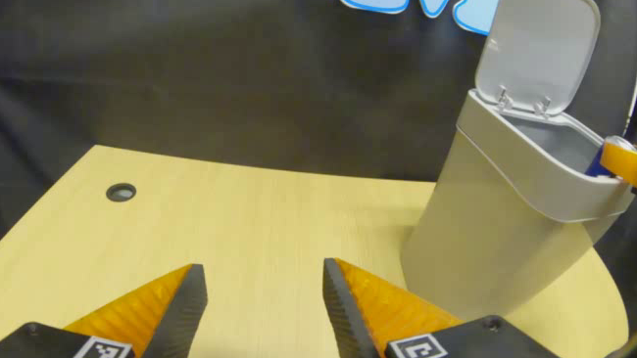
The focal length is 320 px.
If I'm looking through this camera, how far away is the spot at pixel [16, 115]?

Roughly 19.2 inches.

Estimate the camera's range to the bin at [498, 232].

Roughly 10.6 inches.

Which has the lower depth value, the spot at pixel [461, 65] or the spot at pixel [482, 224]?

The spot at pixel [482, 224].

